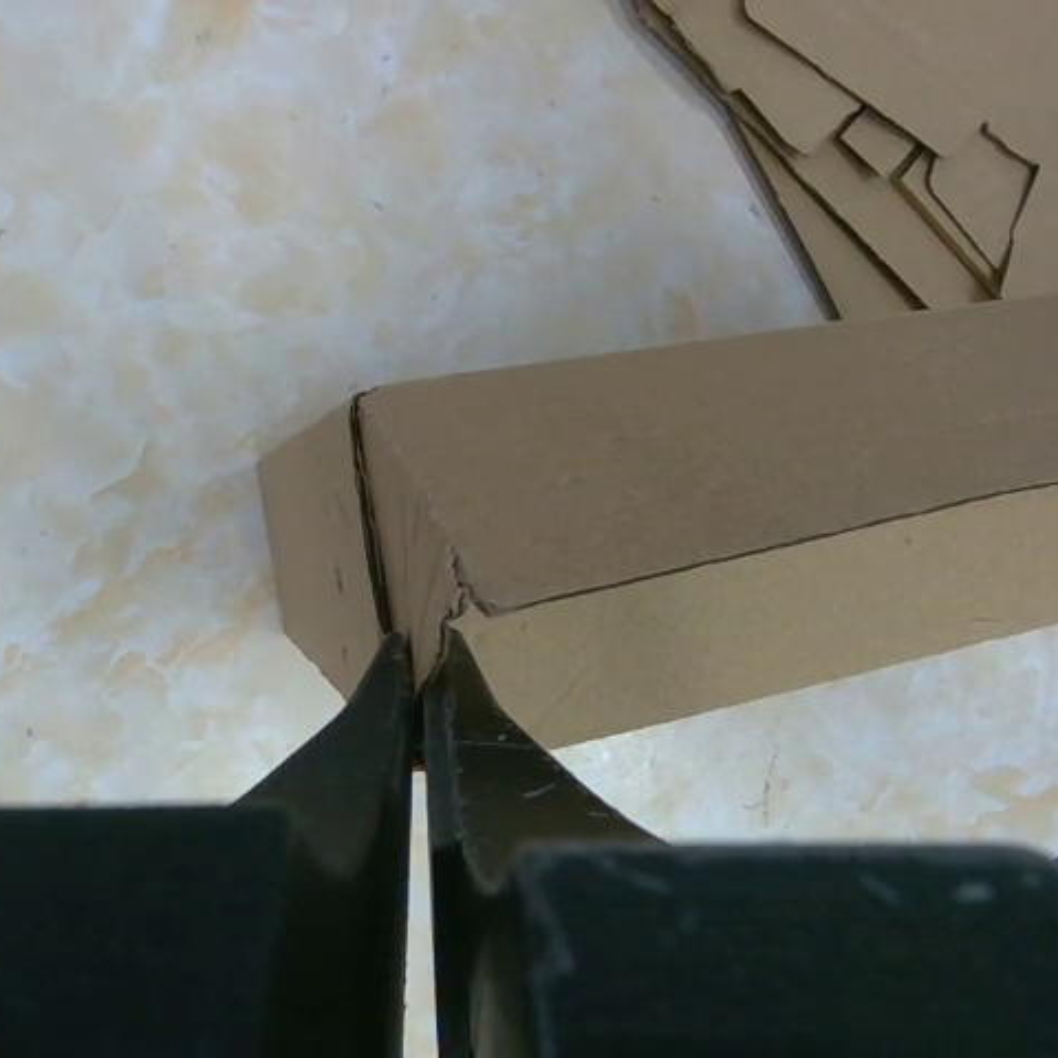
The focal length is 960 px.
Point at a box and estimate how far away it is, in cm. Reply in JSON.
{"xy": [710, 523], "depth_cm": 14.5}
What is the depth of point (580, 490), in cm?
14.9
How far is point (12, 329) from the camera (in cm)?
31.3
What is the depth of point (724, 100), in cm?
37.5
